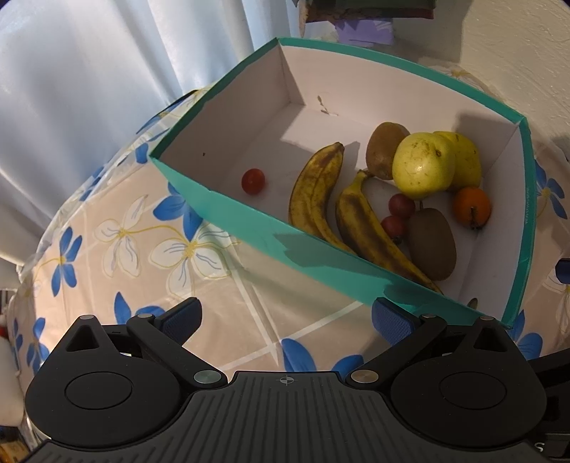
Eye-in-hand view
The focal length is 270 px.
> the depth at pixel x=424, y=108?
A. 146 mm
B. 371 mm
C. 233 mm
C
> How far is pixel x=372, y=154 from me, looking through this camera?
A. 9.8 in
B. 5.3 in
A
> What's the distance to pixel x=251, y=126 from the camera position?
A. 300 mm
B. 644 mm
A
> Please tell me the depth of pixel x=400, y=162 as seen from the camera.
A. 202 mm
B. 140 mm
A
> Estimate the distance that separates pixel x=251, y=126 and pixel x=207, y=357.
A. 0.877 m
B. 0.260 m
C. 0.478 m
B
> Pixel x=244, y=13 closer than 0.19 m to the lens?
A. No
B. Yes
A
